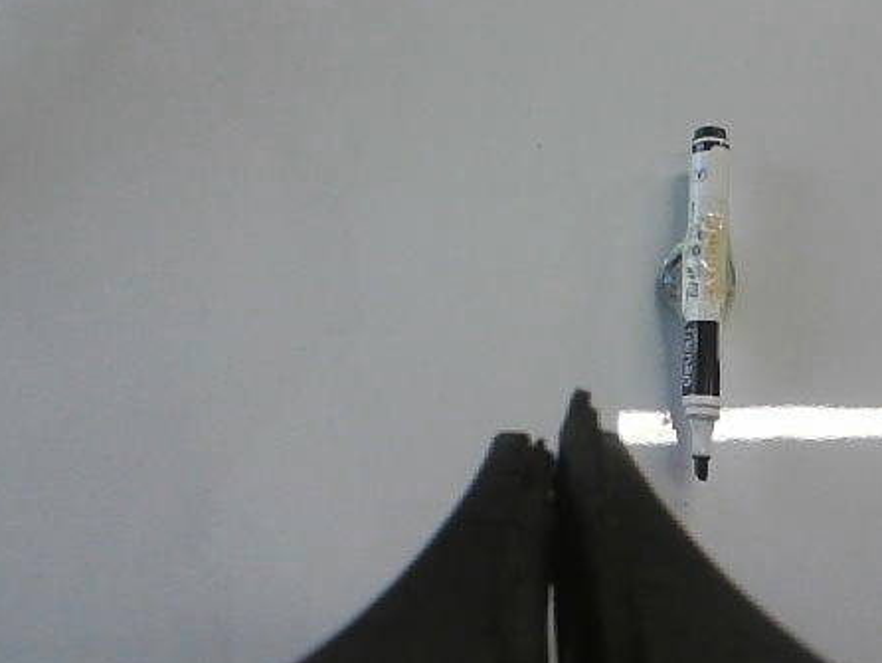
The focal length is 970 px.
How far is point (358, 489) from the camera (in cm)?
36.6
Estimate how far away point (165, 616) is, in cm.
35.4
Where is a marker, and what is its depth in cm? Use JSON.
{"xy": [706, 250], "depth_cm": 36.9}
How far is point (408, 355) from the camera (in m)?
0.379
